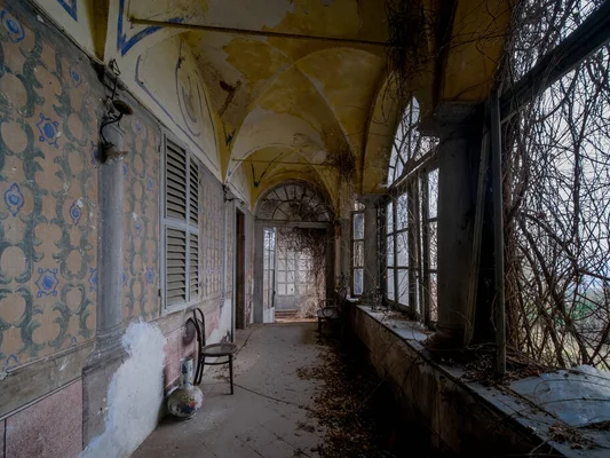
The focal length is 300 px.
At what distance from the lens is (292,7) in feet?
8.87

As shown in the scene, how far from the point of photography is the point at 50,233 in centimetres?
142

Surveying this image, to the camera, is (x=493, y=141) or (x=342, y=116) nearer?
(x=493, y=141)

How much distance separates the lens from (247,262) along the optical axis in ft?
23.8

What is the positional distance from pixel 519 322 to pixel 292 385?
268 centimetres

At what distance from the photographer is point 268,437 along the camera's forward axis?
2.50 meters

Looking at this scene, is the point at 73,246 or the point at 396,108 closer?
the point at 73,246

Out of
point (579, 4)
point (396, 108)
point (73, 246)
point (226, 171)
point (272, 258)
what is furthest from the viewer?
point (272, 258)

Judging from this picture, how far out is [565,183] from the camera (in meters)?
1.47

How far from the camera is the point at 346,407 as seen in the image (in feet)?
9.95

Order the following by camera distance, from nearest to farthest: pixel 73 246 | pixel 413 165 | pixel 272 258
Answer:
1. pixel 73 246
2. pixel 413 165
3. pixel 272 258

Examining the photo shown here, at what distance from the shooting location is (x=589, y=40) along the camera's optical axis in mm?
1278

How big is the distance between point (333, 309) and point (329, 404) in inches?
120

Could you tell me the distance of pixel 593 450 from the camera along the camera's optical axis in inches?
41.6

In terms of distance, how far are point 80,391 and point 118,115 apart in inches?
68.3

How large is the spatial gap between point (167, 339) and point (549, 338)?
9.49 ft

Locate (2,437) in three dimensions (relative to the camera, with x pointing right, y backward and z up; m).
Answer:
(-1.22, -1.16, -0.84)

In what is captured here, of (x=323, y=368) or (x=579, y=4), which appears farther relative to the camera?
(x=323, y=368)

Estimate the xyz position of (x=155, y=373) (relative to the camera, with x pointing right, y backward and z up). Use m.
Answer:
(-1.30, -2.53, -1.25)

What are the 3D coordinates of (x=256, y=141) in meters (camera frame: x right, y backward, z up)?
(-0.87, -5.32, 1.57)

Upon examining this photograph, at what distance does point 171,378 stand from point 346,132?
3853mm

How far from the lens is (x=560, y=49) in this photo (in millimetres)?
1384

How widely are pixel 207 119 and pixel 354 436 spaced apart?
398cm
